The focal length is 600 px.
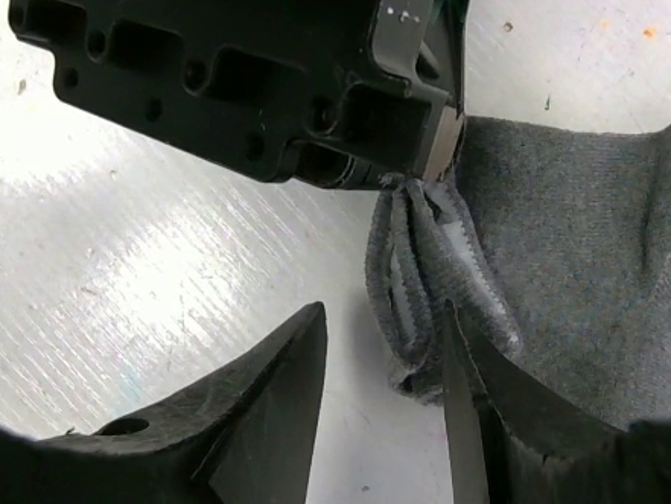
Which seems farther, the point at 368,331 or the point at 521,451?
the point at 368,331

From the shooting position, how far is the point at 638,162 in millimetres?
165

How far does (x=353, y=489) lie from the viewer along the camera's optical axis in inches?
6.91

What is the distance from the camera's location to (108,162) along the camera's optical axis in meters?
0.180

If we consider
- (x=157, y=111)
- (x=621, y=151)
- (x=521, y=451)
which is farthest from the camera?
(x=621, y=151)

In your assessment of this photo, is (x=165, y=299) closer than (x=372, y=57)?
No

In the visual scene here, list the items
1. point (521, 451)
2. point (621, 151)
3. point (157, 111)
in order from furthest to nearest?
point (621, 151), point (157, 111), point (521, 451)

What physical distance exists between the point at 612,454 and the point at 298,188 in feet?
0.480

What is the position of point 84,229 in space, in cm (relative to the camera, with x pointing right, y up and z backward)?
(-7.2, 0.7, -18.0)

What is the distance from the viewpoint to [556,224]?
167mm

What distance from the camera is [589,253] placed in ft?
0.546

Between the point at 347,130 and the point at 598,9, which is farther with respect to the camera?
the point at 598,9

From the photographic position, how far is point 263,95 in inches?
2.97

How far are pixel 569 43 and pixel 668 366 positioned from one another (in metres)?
0.100

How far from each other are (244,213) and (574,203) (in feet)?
0.314

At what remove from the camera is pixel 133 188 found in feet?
0.589

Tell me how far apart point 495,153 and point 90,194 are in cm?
11.6

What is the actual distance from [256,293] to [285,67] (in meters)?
0.112

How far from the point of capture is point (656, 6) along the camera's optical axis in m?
0.171

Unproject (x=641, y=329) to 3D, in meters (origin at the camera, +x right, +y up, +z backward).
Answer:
(0.089, -0.023, -0.165)

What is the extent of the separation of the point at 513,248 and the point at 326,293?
56 millimetres

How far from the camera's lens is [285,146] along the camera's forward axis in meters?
0.076

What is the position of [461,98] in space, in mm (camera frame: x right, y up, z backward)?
(31, 38, -145)
